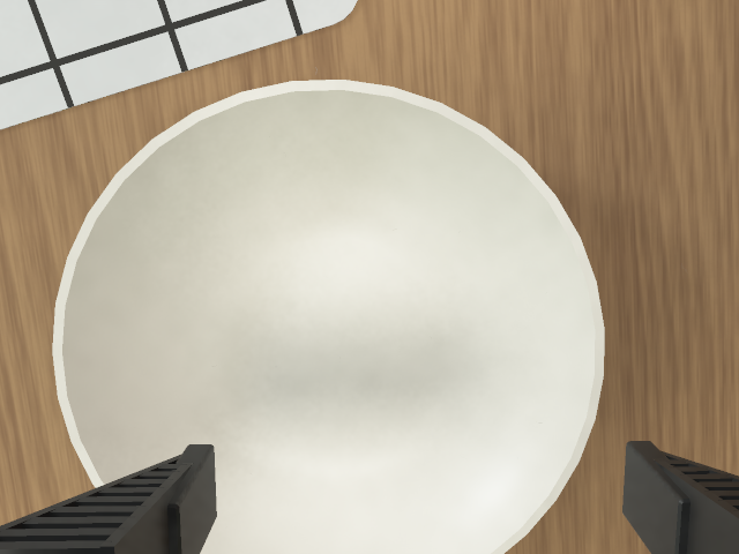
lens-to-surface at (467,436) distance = 249 mm
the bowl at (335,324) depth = 248 mm
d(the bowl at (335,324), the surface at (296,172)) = 55 mm
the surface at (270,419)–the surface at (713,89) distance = 194 mm
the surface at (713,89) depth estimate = 237 mm
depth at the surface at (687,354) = 252 mm
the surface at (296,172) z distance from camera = 233 mm
